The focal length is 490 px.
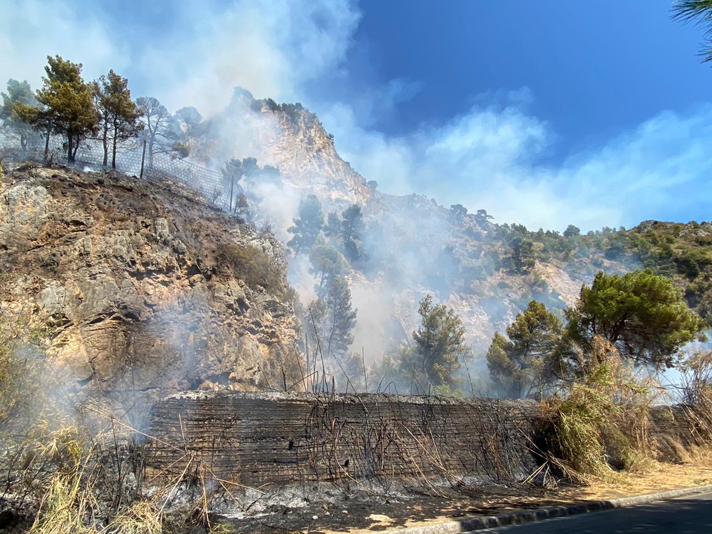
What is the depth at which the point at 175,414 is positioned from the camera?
7215 millimetres

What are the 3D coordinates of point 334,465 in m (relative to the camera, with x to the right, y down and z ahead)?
(-0.39, 3.55, 8.73)

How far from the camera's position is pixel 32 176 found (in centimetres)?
2095

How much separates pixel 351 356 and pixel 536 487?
2682 cm

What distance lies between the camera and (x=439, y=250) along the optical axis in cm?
7626

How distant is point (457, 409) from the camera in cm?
1074

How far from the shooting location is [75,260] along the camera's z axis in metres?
19.2

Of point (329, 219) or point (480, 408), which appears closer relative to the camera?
point (480, 408)

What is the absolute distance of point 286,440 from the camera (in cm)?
824

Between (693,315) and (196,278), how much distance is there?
24977 millimetres

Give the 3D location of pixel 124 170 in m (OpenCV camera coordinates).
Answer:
(-14.38, -5.94, 30.27)

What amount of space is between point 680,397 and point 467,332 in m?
38.2

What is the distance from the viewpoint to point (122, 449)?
6.75 metres

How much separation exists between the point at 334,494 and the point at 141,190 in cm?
2076

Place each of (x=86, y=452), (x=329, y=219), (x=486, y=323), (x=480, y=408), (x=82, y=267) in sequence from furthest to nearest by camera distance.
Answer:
(x=329, y=219) > (x=486, y=323) > (x=82, y=267) > (x=480, y=408) > (x=86, y=452)

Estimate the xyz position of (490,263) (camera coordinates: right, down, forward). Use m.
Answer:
(18.93, -0.41, 70.74)

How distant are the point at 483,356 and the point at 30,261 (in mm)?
41241

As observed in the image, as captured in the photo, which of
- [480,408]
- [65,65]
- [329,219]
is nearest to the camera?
[480,408]

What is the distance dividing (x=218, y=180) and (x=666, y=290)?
3524 centimetres

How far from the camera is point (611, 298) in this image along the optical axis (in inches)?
966

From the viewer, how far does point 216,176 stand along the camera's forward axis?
49.3 m

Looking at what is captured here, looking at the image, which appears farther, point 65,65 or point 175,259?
point 65,65

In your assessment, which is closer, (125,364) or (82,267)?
(125,364)
